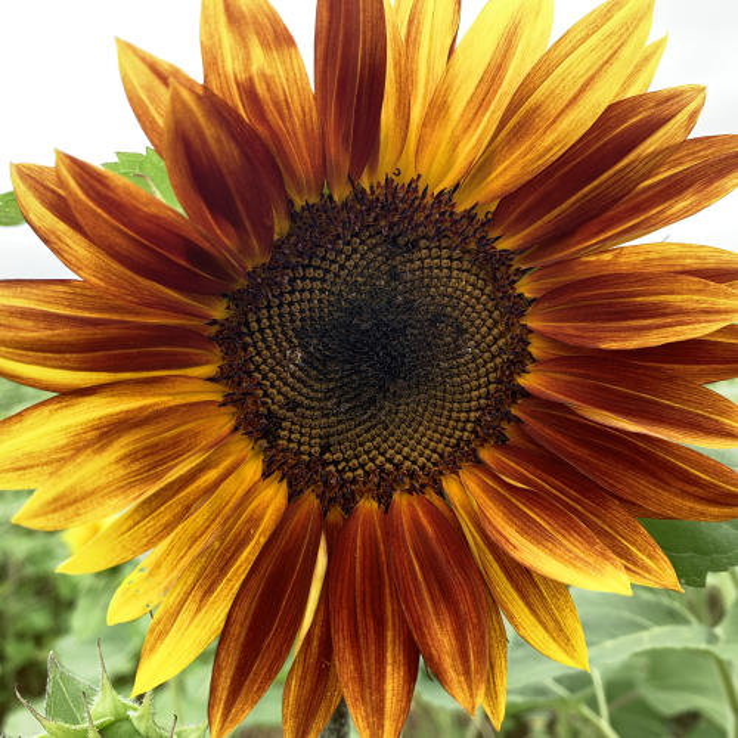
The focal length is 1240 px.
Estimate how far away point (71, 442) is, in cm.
27.9
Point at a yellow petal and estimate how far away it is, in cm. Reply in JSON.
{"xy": [208, 588], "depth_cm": 29.1}
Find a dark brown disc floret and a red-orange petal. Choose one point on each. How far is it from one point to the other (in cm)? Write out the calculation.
Dark brown disc floret: at (375, 343), depth ≈ 31.2 cm
Red-orange petal: at (121, 462), depth ≈ 28.4 cm
Gap in the image plane ≈ 6.4 cm
Depth gap = 31.2 - 28.4 = 2.8 cm
Straight-line distance = √(gap in the image plane² + depth gap²) = √(6.4² + 2.8²) = 7.0 cm
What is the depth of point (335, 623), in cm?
29.4
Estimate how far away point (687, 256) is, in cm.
30.3
